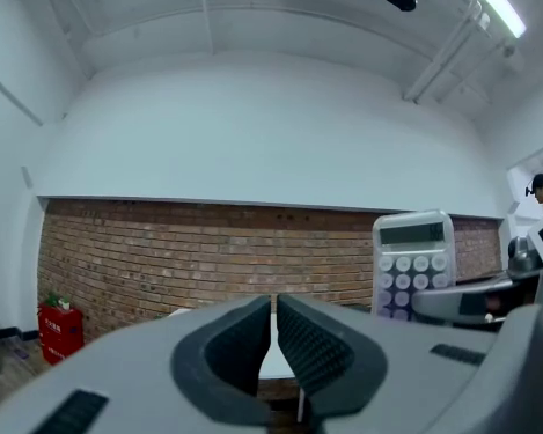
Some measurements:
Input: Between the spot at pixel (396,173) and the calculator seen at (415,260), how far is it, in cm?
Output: 134.2 centimeters
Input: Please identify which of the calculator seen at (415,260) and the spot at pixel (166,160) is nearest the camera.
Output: the calculator seen at (415,260)
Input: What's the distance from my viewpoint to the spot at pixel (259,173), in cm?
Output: 104.6 centimeters
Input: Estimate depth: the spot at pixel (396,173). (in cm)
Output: 115.6 centimeters
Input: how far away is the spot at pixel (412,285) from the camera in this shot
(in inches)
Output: 6.1 inches
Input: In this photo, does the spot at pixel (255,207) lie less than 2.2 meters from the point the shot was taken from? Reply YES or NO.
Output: YES
